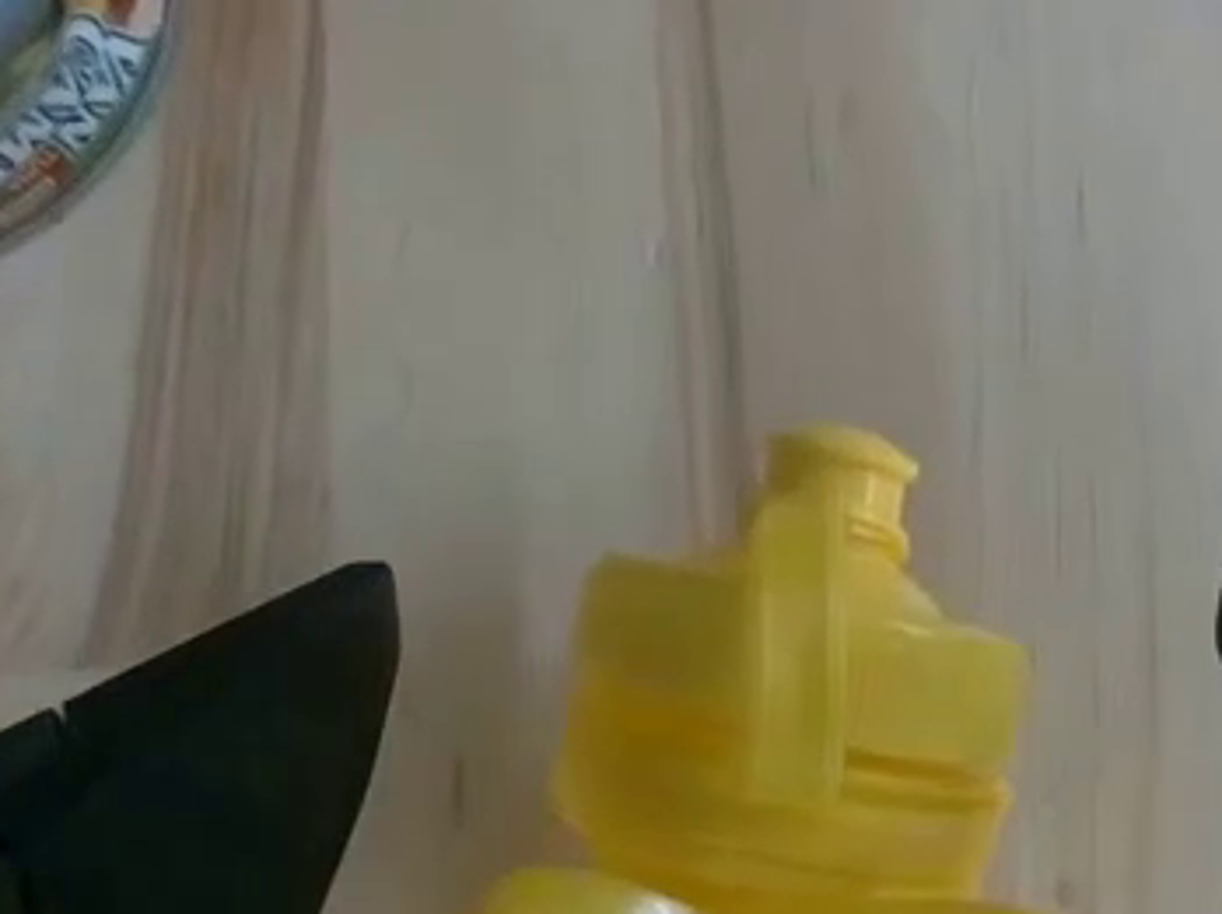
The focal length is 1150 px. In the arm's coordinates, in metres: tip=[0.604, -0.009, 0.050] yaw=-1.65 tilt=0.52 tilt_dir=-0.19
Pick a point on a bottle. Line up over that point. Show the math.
Bottle: pixel (810, 807)
Going straight down, the gripper lands at: (786, 620)
Gap right in the picture ≈ -0.003 m
Gap up in the picture ≈ -0.016 m
Picture right, in the arm's axes = (cos(yaw), sin(yaw)) = (cos(-1.65), sin(-1.65)) = (-0.079, -0.997)
Picture up, in the arm's axes = (-sin(yaw), cos(yaw)) = (0.997, -0.079)
Move = gap right × picture right + gap up × picture up = -0.003 × (-0.079, -0.997) + (-0.016) × (0.997, -0.079) = (-0.016, 0.004) m
New position = tip + move = (0.604, -0.009) + (-0.016, 0.004) = (0.588, -0.005) m
Length of the move = √((-0.016)² + 0.004²) = 0.016 m
Lined up to begin with (within 0.02 m)? 0.016 < 0.02, so yes
